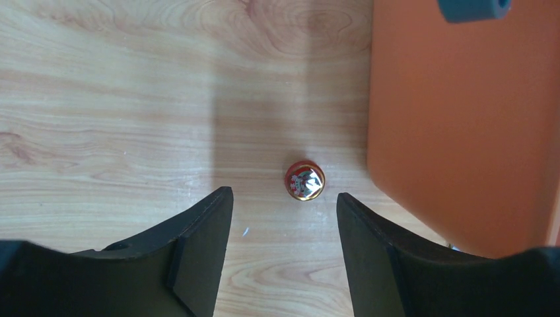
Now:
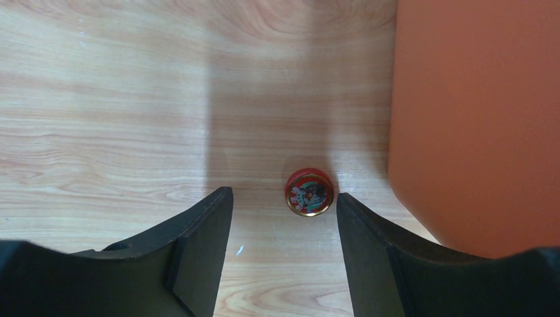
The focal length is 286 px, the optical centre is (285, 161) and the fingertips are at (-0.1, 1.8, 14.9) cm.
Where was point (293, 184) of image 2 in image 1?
[292, 174]
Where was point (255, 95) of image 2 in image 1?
[263, 101]
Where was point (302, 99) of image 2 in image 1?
[300, 105]
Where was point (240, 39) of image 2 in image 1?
[253, 57]
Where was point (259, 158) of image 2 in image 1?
[263, 152]
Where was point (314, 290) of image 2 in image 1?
[306, 266]
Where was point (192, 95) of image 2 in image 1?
[210, 100]
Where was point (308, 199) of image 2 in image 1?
[304, 185]
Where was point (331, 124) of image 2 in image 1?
[322, 126]
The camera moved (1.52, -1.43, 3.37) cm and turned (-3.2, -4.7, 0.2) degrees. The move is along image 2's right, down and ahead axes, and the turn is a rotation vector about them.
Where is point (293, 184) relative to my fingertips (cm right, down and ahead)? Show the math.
In image 1: (292, 174)
Lens distortion: small
Without the rotation = (292, 174) rotated by (3.2, 4.7, -0.2) degrees = (316, 158)
Disparity in y = 158 - 184 = -26 px
Pixels from centre = 158 - 161 = -3 px
Depth = (focal length * move down - pixels from centre * move ahead) / disparity = (286 * (-1.43) - (-3) * 3.37) / (-26) = (-408.98 - (-10.11)) / (-26) = -398.87 / (-26) = 15.3 cm
Right of the camera = (x - centre x) * depth / focal length = (293 - 285) * 15.3 / 286 = 0.4 cm
Down from the camera = (y - centre y) * depth / focal length = (184 - 161) * 15.3 / 286 = 1.2 cm
Offset = (right, down, depth) - fingertips = (0.4, 1.2, 15.3) - (-0.1, 1.8, 14.9) = (0.5, -0.6, 0.4) cm
Between the fingers? maybe
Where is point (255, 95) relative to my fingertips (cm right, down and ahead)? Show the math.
In image 1: (263, 101)
Lens distortion: small
Without the rotation = (263, 101) rotated by (3.2, 4.7, -0.2) degrees = (286, 84)
Disparity in x = 286 - 255 = 31 px
Pixels from centre = 286 - 285 = 1 px
Depth = (focal length * move right - pixels from centre * move ahead) / disparity = (286 * 1.52 - 1 * 3.37) / 31 = (434.72 - 3.37) / 31 = 431.35 / 31 = 13.9 cm
Right of the camera = (x - centre x) * depth / focal length = (255 - 285) * 13.9 / 286 = -1.5 cm
Down from the camera = (y - centre y) * depth / focal length = (95 - 161) * 13.9 / 286 = -3.2 cm
Offset = (right, down, depth) - fingertips = (-1.5, -3.2, 13.9) - (-0.1, 1.8, 14.9) = (-1.4, -5.0, -1.0) cm
Between the fingers? no
